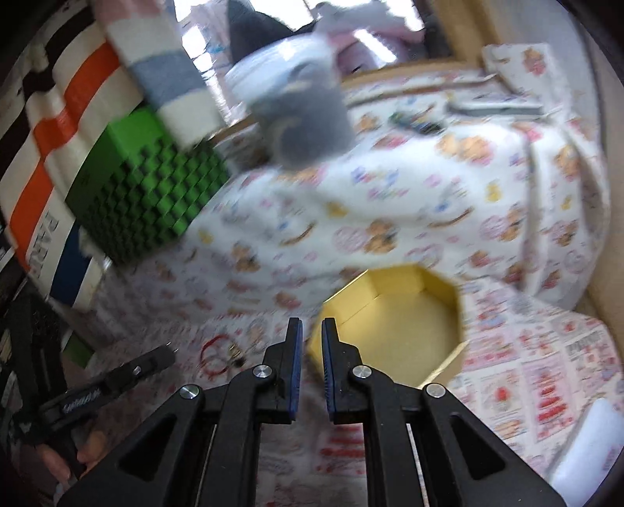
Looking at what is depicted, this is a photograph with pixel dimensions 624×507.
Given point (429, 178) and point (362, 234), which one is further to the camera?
point (362, 234)

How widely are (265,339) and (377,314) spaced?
0.13 meters

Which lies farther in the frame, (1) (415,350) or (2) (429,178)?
(1) (415,350)

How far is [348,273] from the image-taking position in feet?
0.76

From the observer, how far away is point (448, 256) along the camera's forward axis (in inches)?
7.89

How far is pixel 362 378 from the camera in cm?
7.5

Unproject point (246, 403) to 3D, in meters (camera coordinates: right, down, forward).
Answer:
(-0.020, 0.043, 0.063)

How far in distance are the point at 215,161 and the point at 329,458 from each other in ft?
1.09

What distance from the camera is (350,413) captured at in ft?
0.21

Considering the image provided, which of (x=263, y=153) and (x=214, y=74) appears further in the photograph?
(x=214, y=74)

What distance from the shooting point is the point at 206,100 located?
19.2cm

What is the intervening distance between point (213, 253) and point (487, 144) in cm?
26.9

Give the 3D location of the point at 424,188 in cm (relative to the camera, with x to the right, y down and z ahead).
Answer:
(8.2, -5.4, 15.4)

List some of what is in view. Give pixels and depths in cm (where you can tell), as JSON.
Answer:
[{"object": "translucent plastic tub", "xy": [296, 105], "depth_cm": 15.0}, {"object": "red bracelet", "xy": [215, 353]}]

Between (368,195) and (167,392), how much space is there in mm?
323

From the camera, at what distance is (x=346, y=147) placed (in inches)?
7.07

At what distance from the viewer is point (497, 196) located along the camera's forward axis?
14.5 cm

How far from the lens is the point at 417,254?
20.6cm
